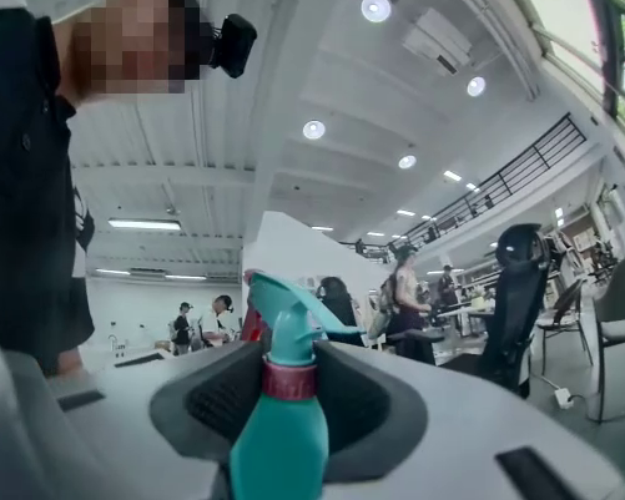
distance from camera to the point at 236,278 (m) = 5.21
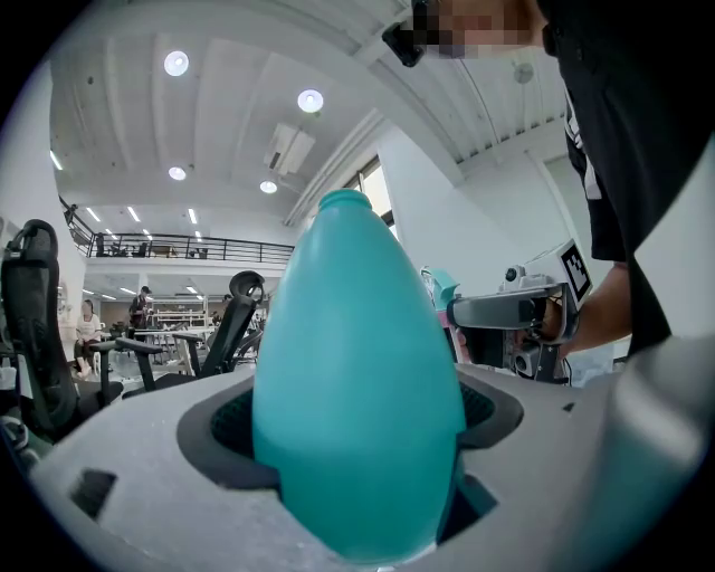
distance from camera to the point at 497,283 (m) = 1.08
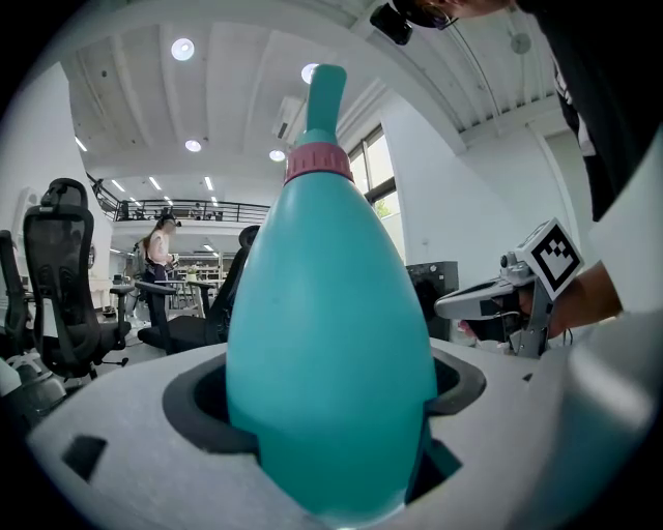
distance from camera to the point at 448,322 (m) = 0.83
